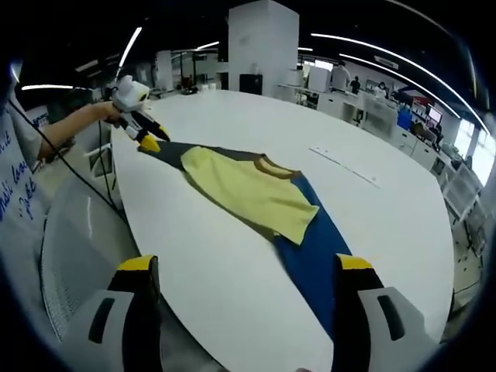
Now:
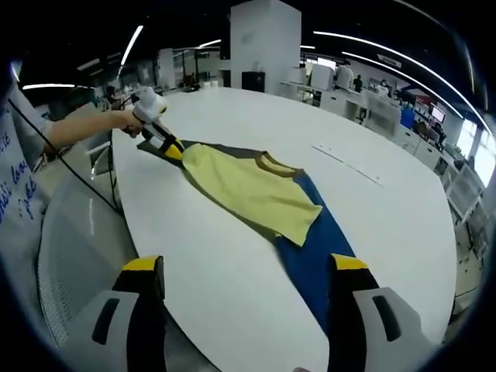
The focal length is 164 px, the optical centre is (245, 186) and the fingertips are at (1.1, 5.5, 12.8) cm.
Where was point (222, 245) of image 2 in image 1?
[222, 244]
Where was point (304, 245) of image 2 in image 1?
[302, 244]
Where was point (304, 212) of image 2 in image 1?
[302, 212]
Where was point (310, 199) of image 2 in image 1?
[307, 200]
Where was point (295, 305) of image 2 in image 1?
[295, 304]
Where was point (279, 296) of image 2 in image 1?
[279, 293]
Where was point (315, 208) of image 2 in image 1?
[311, 209]
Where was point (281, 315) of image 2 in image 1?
[282, 312]
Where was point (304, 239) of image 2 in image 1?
[302, 238]
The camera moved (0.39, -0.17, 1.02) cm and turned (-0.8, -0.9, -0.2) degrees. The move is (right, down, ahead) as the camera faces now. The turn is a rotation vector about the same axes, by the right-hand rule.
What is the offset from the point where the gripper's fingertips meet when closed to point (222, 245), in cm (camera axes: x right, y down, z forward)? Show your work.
Match in image 1: (222, 244)
Lens distortion: small
With the camera's turn undone = (222, 244) rotated by (0.8, 0.9, 0.2) degrees = (225, 241)
Shift in y = 241 − 245 = -4 px, too small to triangulate
Estimated depth ≈ 25.8 cm
Right of the camera ≈ -3.9 cm
Down from the camera ≈ 9.8 cm
Offset = (right, down, depth) − fingertips = (-3.9, 9.8, 25.8) − (1.1, 5.5, 12.8) = (-5.0, 4.3, 13.0) cm
Would the fingertips close on that exact spot? no
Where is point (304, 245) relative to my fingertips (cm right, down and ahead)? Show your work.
Match in image 1: (302, 244)
Lens distortion: small
With the camera's turn undone = (302, 244) rotated by (0.8, 0.9, 0.2) degrees = (304, 242)
Shift in y = 242 − 245 = -3 px, too small to triangulate
Estimated depth ≈ 25.0 cm
Right of the camera ≈ 9.8 cm
Down from the camera ≈ 9.9 cm
Offset = (right, down, depth) − fingertips = (9.8, 9.9, 25.0) − (1.1, 5.5, 12.8) = (8.7, 4.4, 12.2) cm
Would the fingertips close on that exact spot? no
